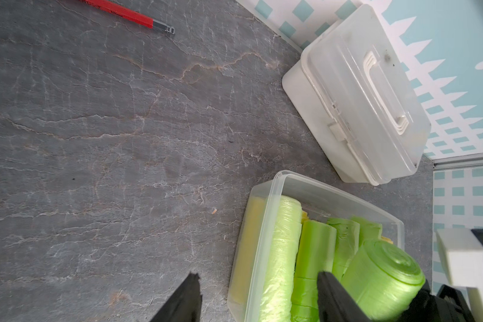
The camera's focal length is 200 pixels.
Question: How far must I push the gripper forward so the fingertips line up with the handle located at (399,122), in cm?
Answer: 26.9 centimetres

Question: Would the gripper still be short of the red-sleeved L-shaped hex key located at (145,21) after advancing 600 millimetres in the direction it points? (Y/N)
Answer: N

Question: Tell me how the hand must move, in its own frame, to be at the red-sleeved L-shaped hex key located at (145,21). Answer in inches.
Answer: Left 5.7 inches, up 5.4 inches, forward 10.1 inches

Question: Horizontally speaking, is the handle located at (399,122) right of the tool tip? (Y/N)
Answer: Y

